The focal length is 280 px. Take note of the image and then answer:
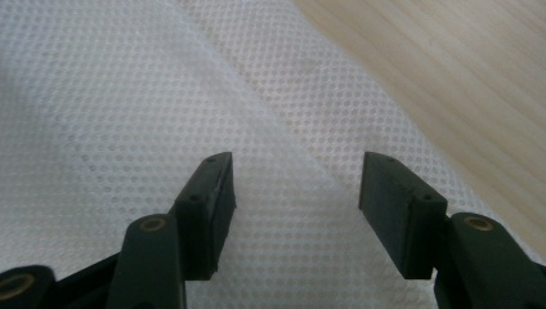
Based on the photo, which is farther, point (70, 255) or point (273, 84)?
point (273, 84)

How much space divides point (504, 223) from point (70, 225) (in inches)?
7.57

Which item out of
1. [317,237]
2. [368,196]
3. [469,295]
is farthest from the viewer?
[317,237]

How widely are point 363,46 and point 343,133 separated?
0.05 m

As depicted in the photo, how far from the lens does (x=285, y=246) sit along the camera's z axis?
0.12 meters

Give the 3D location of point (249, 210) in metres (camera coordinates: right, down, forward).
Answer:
(-0.010, 0.024, 0.121)

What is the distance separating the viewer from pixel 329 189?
12.8 cm

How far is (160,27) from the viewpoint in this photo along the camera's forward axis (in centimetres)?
14.3

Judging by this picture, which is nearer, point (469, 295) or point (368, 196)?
point (469, 295)

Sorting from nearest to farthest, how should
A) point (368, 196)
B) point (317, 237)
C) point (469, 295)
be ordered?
point (469, 295), point (368, 196), point (317, 237)

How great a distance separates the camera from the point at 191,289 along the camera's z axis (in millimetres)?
95

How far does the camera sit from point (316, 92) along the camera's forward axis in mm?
137

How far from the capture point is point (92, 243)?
9.9 cm

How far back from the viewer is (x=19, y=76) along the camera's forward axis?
13.4cm

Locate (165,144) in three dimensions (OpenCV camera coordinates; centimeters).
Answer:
(-5.0, -0.4, 13.0)

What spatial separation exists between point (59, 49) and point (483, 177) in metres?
0.22

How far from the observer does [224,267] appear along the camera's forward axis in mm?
114

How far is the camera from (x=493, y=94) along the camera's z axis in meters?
0.14

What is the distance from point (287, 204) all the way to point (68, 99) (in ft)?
0.38

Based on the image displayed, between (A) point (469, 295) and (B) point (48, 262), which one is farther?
(B) point (48, 262)

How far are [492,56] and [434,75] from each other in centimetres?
3.5

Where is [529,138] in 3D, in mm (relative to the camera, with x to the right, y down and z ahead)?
(126, -8, 136)

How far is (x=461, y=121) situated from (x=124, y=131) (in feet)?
0.53
